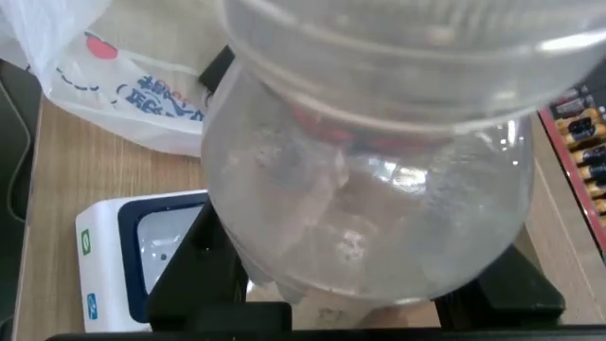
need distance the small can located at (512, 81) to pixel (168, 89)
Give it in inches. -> no small can in this image
